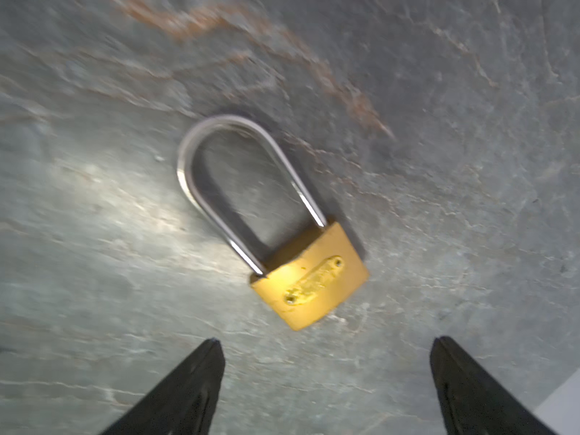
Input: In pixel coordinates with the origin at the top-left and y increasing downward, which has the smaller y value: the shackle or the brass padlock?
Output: the shackle
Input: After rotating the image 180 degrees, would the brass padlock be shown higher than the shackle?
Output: yes
